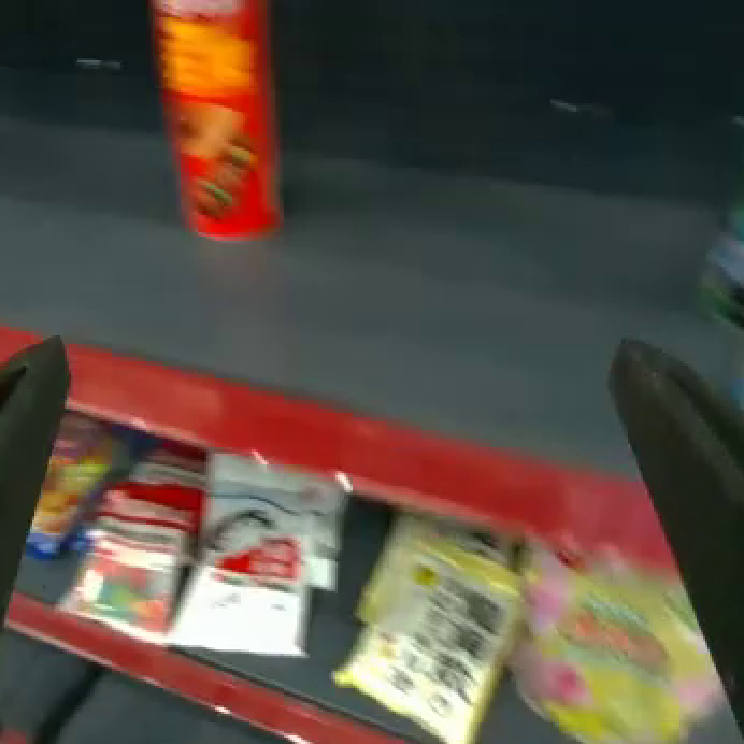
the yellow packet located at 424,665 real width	12.4 cm
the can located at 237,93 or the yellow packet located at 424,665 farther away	the yellow packet
